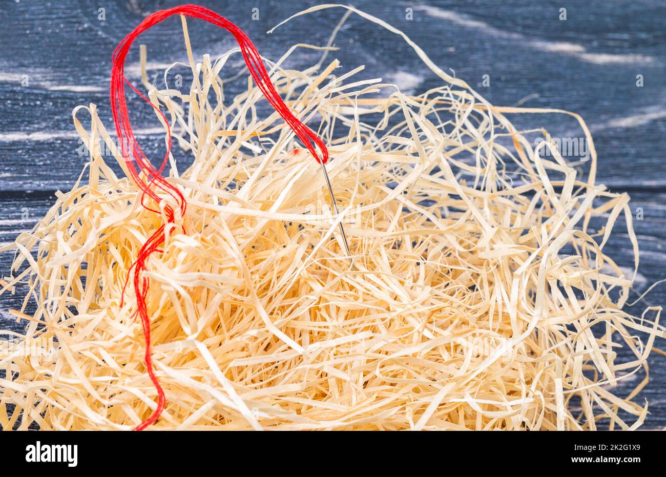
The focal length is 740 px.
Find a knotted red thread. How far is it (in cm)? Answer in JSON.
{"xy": [157, 178], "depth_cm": 27.3}
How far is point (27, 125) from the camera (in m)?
0.371
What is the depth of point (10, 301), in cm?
34.5
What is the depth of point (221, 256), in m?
0.280
